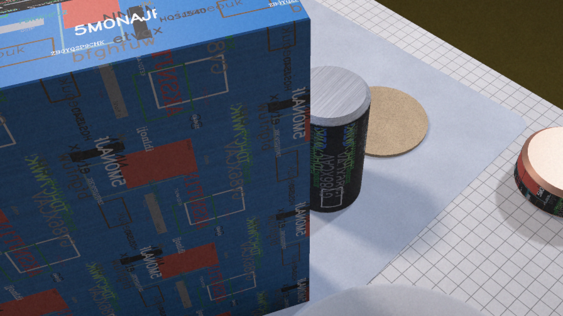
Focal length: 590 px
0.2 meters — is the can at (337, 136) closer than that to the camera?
No
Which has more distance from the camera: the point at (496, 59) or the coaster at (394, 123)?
The point at (496, 59)
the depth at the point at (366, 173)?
0.559 meters
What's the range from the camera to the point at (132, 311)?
0.403 meters
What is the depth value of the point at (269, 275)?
0.425 meters
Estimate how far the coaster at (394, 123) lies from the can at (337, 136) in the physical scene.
0.161 meters
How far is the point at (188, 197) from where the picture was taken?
0.331 meters
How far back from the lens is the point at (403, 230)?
0.517 meters
